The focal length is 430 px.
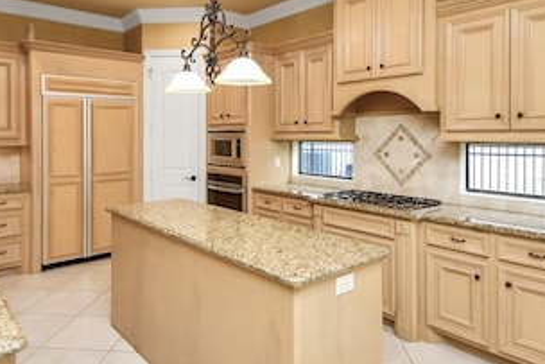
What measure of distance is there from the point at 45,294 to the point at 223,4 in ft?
11.0

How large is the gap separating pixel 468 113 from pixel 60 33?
429cm

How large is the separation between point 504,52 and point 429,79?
1.61 ft

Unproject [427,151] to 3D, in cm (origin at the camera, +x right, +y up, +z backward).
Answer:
(119, 26, -343)

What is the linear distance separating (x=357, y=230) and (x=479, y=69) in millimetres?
1381

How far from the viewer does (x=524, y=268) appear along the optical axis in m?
2.56

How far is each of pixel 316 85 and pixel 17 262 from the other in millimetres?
3369

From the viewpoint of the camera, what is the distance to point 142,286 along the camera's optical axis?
273 centimetres

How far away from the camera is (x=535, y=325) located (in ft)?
8.41

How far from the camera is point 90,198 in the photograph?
14.9 ft

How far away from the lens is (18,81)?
13.6ft

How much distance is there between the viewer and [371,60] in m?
3.30

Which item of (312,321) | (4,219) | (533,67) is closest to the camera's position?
(312,321)

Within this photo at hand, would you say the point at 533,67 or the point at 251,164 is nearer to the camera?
the point at 533,67

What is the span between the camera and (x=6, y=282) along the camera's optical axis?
4021mm

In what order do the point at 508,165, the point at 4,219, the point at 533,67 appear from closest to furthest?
the point at 533,67 < the point at 508,165 < the point at 4,219

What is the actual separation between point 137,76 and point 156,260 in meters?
2.84

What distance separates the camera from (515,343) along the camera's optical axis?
265cm

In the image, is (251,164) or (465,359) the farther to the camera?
(251,164)

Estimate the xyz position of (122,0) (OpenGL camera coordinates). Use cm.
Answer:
(-162, 196, -437)

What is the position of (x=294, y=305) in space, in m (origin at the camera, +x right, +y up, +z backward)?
(0.08, -0.44, -1.67)

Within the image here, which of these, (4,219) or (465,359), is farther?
(4,219)

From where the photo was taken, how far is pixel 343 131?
3827 millimetres
